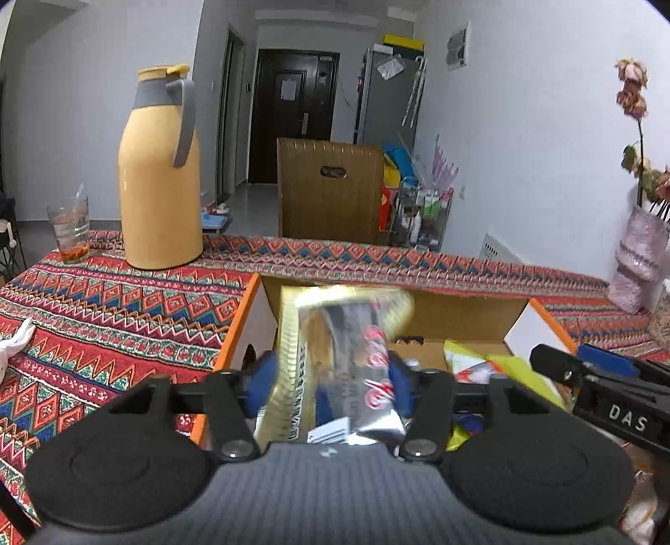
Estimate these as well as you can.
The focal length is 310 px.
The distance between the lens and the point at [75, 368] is 23 cm.
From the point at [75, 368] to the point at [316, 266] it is 38 cm.
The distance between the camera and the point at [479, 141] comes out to 152 cm.
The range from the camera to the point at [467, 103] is 163 cm.
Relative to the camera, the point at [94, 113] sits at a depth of 196 cm.
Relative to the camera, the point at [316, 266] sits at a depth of 51 cm.
